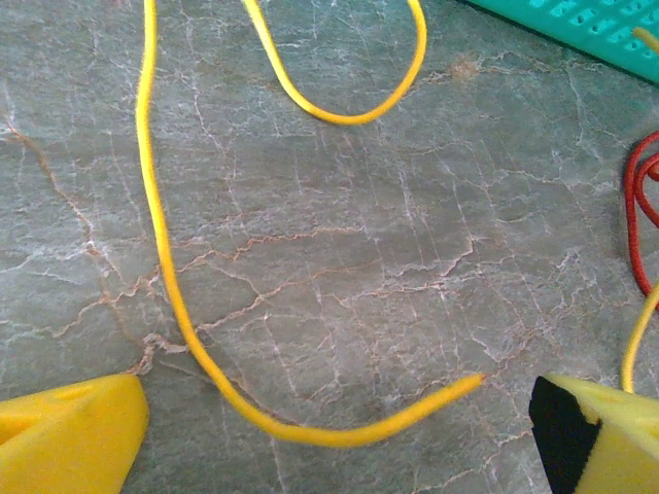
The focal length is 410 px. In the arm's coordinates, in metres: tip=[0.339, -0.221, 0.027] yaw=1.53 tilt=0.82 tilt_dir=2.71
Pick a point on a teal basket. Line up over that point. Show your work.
Teal basket: pixel (595, 26)
Going straight down, the gripper lands at: (306, 393)
Offset right in the picture ≈ 0.120 m
Offset up in the picture ≈ 0.144 m
Picture right, in the arm's axes = (cos(yaw), sin(yaw)) = (cos(1.53), sin(1.53)) = (0.041, 0.999)
Picture up, in the arm's axes = (-sin(yaw), cos(yaw)) = (-0.999, 0.041)
Move = offset right × picture right + offset up × picture up = 0.120 × (0.041, 0.999) + 0.144 × (-0.999, 0.041) = (-0.139, 0.126) m
New position = tip + move = (0.339, -0.221) + (-0.139, 0.126) = (0.200, -0.095) m
Length of the move = √((-0.139)² + 0.126²) = 0.188 m
Lined up before moving (within 0.02 m)? 0.188 ≥ 0.02, so no
